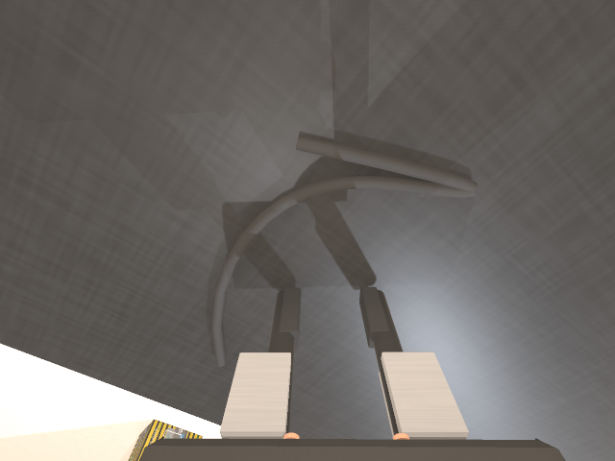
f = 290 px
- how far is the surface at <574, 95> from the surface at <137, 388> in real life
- My estimate is 31.7 centimetres.
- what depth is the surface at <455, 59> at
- Approximately 11.6 centimetres.
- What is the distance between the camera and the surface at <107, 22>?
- I'd estimate 10.9 centimetres.
